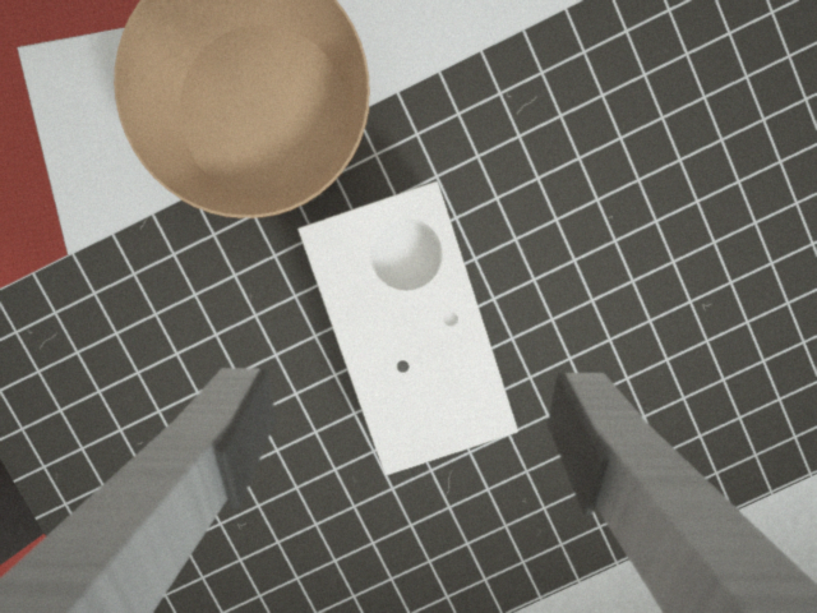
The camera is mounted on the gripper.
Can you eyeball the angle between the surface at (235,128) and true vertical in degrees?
approximately 90°
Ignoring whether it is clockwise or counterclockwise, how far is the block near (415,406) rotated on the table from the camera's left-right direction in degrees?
approximately 71°
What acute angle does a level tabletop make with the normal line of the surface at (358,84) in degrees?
approximately 23°
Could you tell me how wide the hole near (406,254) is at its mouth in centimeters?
approximately 4 centimetres
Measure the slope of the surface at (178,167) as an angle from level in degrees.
approximately 66°
